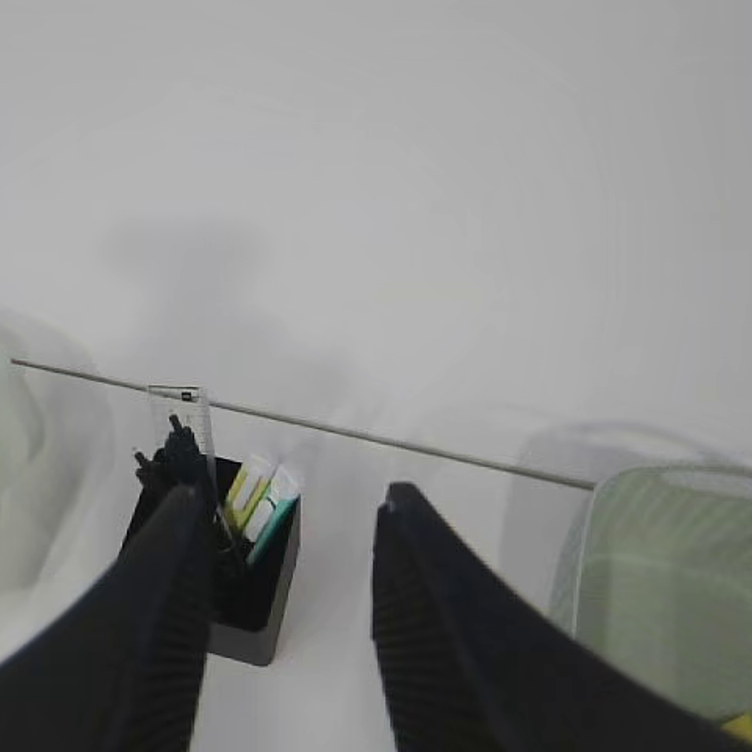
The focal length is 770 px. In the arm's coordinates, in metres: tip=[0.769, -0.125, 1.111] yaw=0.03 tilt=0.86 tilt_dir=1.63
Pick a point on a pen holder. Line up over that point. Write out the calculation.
Pen holder: pixel (246, 625)
Spot straight below the gripper: (302, 646)
Gap right in the picture ≈ -0.024 m
Gap up in the picture ≈ 0.004 m
Picture right, in the arm's axes = (cos(yaw), sin(yaw)) = (cos(0.03), sin(0.03)) = (1.000, 0.030)
Picture up, in the arm's axes = (-sin(yaw), cos(yaw)) = (-0.030, 1.000)
Move = gap right × picture right + gap up × picture up = -0.024 × (1.000, 0.030) + 0.004 × (-0.030, 1.000) = (-0.024, 0.003) m
Target = tip + move = (0.769, -0.125) + (-0.024, 0.003) = (0.745, -0.122) m
Length of the move = √((-0.024)² + 0.003²) = 0.024 m
Lined up before the move (within 0.02 m)? 0.024 ≥ 0.02, so no
